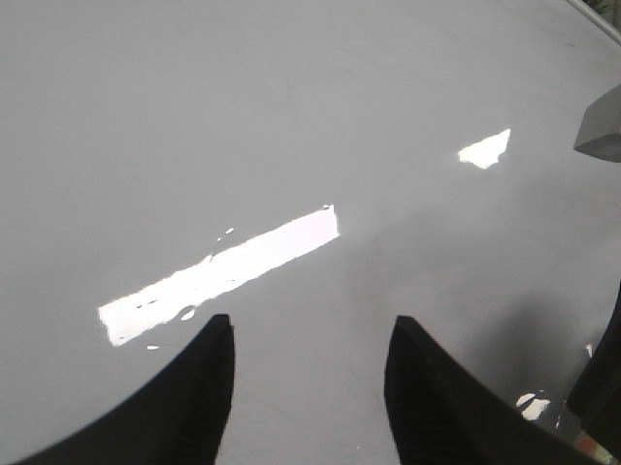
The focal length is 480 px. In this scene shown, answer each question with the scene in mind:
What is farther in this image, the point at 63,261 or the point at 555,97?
the point at 555,97

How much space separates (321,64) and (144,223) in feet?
0.644

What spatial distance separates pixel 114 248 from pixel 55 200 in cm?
4.4

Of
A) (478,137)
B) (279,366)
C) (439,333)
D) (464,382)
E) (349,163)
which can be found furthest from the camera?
(478,137)

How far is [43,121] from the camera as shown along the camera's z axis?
291 mm

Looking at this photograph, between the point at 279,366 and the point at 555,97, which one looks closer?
the point at 279,366

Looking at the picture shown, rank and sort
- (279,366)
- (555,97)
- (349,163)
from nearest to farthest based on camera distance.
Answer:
(279,366) → (349,163) → (555,97)

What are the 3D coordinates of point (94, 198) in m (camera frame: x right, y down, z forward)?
(-0.122, -0.009, 0.271)

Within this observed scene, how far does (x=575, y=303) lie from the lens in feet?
0.995

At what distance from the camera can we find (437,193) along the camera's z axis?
13.05 inches

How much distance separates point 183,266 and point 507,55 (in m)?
0.356

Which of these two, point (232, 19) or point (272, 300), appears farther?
point (232, 19)

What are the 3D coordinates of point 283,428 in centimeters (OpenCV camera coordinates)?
(-1.3, 10.3, 22.9)

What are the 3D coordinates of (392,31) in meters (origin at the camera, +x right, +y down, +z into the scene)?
(0.072, -0.162, 0.427)

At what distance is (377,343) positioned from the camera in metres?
0.261

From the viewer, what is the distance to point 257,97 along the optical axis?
34.5 cm

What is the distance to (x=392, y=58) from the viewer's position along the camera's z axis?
1.334ft

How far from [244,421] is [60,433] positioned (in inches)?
3.11

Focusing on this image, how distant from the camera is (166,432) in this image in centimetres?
6.7

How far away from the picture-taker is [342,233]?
0.970 feet

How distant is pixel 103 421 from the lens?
69 millimetres

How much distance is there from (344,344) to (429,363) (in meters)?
0.172
